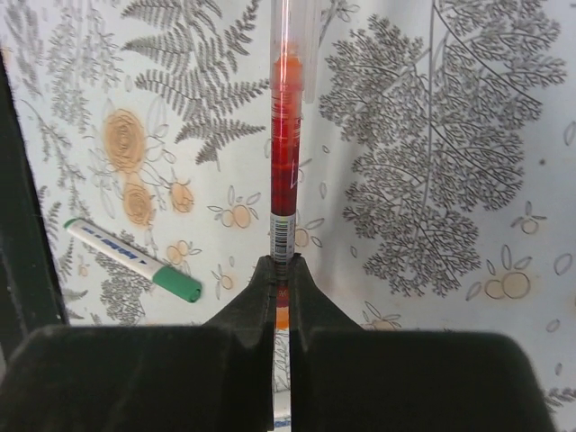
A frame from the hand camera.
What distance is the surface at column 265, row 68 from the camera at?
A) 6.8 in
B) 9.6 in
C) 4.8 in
A) 6.8 in
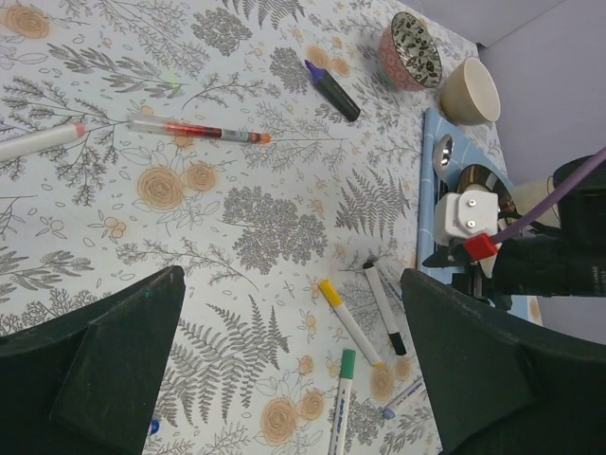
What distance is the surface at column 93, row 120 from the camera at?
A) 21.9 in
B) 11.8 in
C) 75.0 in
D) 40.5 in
B) 11.8 in
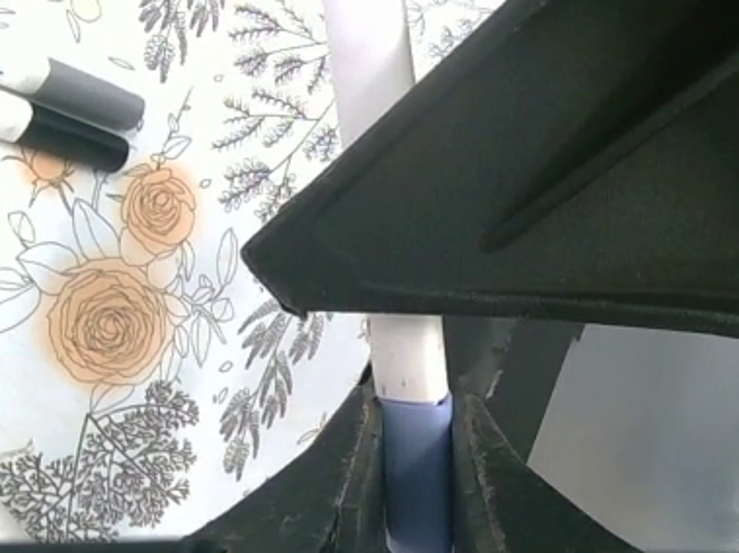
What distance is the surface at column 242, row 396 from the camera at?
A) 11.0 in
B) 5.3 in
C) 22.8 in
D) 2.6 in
A) 11.0 in
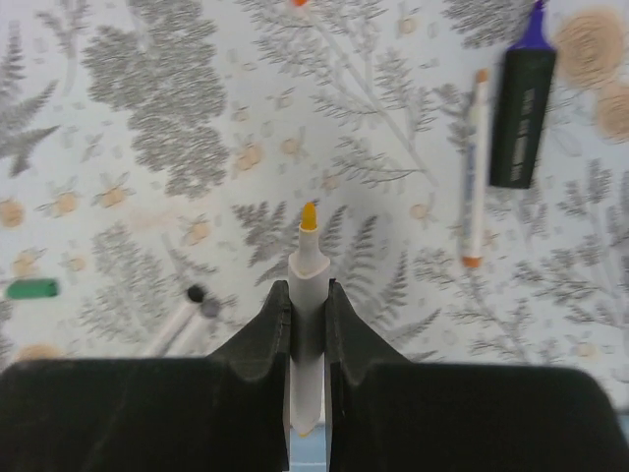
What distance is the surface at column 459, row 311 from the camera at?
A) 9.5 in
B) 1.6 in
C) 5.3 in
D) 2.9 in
A) 9.5 in
